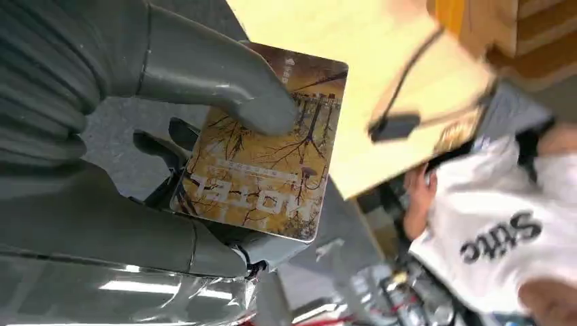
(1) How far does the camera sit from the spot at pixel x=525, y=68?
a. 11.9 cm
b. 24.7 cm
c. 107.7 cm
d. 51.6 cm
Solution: b
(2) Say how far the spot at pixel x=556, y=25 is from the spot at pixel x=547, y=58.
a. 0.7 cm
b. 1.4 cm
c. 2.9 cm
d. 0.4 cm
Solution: c
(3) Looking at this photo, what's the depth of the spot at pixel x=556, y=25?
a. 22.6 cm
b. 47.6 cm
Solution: a
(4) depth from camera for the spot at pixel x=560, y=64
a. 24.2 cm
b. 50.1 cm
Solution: a
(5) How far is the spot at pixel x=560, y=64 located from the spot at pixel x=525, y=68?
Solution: 2.4 cm
